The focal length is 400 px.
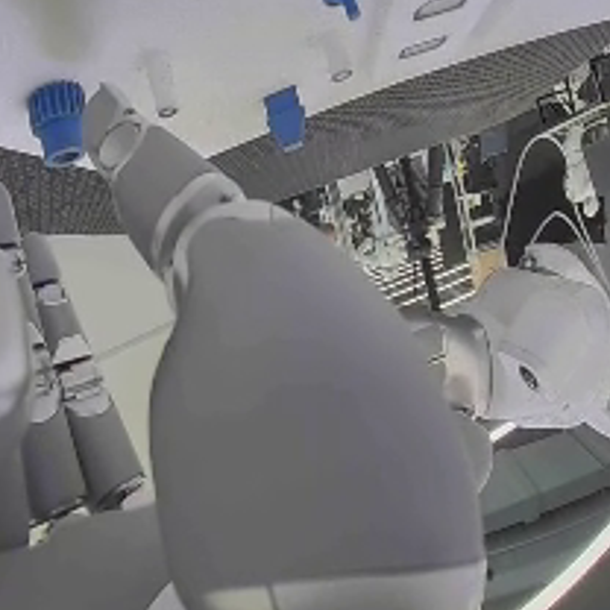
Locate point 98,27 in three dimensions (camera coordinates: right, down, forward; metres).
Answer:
(-0.058, -0.068, 0.097)

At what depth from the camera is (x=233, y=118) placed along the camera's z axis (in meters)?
0.222

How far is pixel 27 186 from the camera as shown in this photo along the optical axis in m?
0.200

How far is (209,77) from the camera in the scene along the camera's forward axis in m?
0.161

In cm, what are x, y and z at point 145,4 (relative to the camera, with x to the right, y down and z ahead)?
(-4.3, -7.2, 9.7)

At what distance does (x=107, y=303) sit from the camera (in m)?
1.188

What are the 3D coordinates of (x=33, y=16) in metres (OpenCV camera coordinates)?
(-0.069, -0.064, 0.078)

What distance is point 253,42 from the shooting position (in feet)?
0.480

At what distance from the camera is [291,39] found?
0.507ft

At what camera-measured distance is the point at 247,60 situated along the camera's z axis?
6.23 inches

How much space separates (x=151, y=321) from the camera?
4.331ft

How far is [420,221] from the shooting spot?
0.789 metres

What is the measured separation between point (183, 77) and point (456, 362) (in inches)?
8.11
